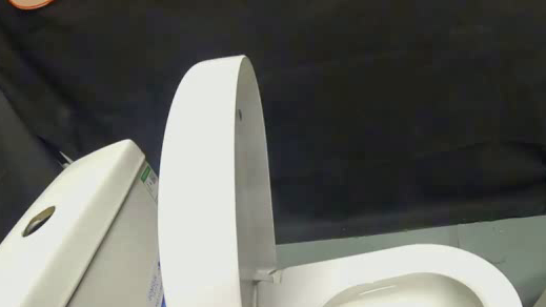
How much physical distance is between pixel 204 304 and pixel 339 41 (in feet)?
2.841

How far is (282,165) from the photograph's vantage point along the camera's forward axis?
43.16 inches

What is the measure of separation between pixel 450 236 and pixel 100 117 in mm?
1252

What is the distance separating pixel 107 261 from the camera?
315mm

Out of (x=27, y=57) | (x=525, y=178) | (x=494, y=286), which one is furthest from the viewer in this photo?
(x=525, y=178)

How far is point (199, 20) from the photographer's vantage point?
32.42 inches

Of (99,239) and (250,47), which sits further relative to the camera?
(250,47)

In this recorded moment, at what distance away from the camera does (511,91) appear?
35.02 inches

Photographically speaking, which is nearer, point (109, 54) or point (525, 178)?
point (109, 54)

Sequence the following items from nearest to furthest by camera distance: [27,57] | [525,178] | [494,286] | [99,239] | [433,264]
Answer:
1. [99,239]
2. [494,286]
3. [433,264]
4. [27,57]
5. [525,178]

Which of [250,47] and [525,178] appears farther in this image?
[525,178]

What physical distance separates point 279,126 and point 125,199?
0.665 metres

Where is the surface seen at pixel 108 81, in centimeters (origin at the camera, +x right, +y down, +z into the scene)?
(-47.3, -26.9, 93.0)

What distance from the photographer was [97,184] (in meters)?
0.363

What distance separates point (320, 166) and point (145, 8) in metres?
0.744

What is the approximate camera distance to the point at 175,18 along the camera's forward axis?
2.682 ft

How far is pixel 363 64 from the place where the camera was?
89.2 centimetres

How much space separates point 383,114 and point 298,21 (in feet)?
1.258

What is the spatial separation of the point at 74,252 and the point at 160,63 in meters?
0.751

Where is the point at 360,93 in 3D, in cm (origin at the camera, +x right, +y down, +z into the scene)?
(24.4, -20.2, 94.0)

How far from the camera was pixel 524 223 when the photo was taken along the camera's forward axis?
103.2 cm

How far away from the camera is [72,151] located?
3.345ft

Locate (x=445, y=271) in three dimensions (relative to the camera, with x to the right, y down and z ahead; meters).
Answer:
(0.287, 0.202, 0.480)
